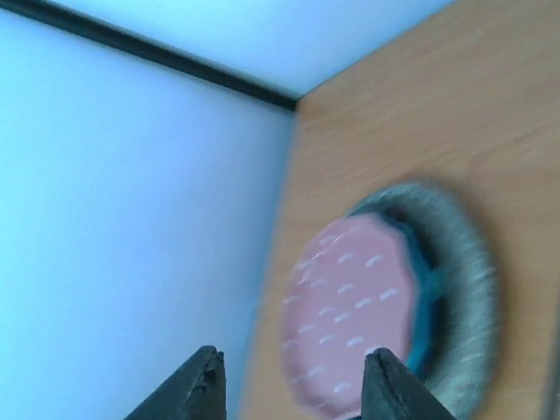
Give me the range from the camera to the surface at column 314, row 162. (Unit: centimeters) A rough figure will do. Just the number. 71
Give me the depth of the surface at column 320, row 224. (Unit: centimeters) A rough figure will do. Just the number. 64
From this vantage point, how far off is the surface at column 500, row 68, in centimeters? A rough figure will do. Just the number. 39
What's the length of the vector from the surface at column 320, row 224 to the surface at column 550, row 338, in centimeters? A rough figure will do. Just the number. 38
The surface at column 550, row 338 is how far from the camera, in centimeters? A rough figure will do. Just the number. 29
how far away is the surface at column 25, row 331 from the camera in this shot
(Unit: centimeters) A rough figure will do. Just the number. 67
